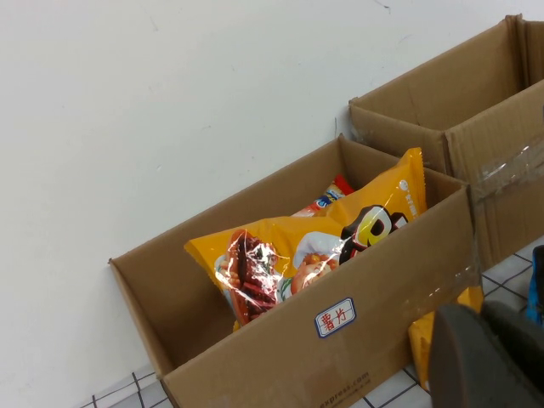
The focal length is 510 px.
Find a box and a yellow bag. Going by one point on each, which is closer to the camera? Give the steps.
Box: pixel (469, 106), depth ≈ 70.3 cm
Yellow bag: pixel (261, 263), depth ≈ 44.2 cm
Compare the depths: 44.2 < 70.3
Closer to the camera: yellow bag
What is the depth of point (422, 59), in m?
0.667
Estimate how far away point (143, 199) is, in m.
0.560
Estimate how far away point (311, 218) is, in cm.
46.9
